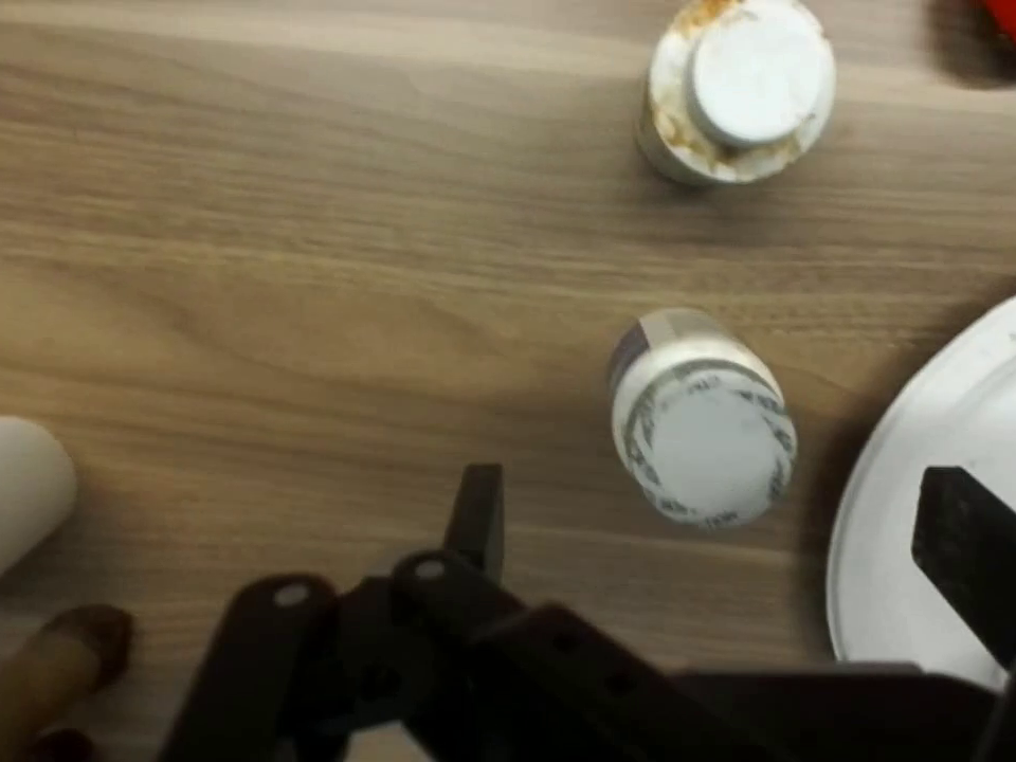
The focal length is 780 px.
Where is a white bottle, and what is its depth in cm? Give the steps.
Pixel: (706, 440)
Opposite edges: (617, 450), (778, 386)
Apparent size = sqrt((778 - 617)**2 + (450 - 386)**2) = 173 px
Real size ~ 4.1 cm
Distance = focal length * real size / apparent size = 780 * 4.1 / 173 = 18.5 cm
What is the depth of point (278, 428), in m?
0.27
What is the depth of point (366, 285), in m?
0.26
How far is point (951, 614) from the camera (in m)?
0.28
